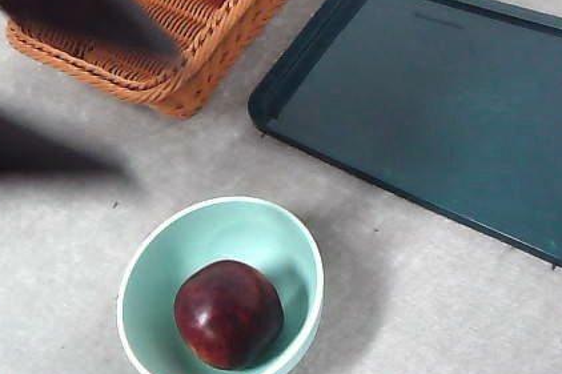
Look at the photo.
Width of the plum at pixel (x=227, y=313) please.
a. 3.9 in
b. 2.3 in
b
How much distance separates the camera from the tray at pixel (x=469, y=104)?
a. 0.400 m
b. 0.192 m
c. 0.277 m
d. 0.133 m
a
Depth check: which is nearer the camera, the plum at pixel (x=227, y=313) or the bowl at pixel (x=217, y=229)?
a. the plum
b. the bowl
a
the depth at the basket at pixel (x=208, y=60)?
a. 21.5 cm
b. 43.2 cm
b
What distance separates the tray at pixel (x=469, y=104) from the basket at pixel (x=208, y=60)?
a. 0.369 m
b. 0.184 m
b
